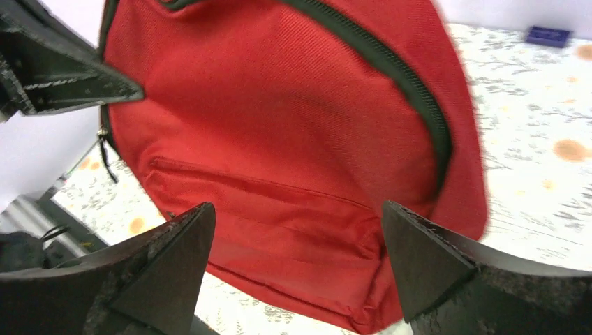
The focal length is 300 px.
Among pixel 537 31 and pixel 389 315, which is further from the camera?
pixel 537 31

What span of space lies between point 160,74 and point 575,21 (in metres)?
0.66

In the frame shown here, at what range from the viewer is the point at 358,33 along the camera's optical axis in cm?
12.6

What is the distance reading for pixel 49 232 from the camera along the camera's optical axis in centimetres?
60.4

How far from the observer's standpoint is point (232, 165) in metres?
0.26

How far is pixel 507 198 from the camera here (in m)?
0.42

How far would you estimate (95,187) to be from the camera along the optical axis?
64.5 cm

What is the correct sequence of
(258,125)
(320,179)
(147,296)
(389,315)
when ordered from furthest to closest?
(389,315) > (320,179) > (258,125) > (147,296)

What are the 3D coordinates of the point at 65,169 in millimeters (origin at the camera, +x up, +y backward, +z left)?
(2, -729, 569)

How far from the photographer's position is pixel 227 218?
0.28 metres

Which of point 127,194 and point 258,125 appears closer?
point 258,125

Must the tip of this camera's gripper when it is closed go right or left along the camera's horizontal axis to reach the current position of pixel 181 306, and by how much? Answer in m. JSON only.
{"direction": "left", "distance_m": 0.041}

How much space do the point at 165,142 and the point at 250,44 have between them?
6.22 inches

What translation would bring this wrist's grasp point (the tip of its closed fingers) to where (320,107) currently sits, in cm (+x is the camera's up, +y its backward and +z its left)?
(5.1, -0.8, -1.2)

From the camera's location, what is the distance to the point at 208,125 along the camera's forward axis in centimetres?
24.4

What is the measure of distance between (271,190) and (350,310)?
0.694ft

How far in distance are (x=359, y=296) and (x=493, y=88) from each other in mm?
426

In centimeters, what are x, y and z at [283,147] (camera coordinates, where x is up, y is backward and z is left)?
(1.7, -22.4, 1.2)

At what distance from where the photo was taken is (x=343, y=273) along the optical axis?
28.8 centimetres

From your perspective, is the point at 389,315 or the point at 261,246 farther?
the point at 389,315

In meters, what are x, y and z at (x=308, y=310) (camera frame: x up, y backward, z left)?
(-0.188, -0.405, -0.013)

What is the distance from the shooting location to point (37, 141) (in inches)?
27.26

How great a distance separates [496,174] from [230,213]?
1.299ft

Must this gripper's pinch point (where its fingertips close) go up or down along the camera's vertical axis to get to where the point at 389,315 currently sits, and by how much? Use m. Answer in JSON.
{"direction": "down", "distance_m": 0.148}

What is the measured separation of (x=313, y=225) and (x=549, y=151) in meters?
0.41

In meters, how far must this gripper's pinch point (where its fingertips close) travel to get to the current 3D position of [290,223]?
0.12

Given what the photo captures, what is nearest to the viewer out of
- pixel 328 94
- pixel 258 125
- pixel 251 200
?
pixel 328 94
